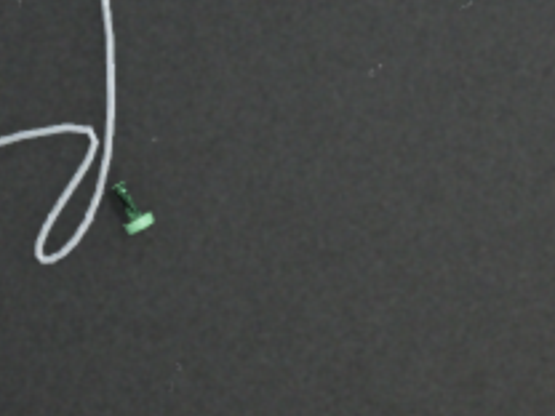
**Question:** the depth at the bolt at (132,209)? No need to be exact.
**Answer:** The bolt at (132,209) sits about 0.39 m away.

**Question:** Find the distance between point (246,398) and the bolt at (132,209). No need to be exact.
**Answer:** 0.12 m

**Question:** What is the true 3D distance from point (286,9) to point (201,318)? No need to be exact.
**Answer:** My estimate is 0.17 m.

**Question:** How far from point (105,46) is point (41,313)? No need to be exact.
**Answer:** 0.15 m or so.

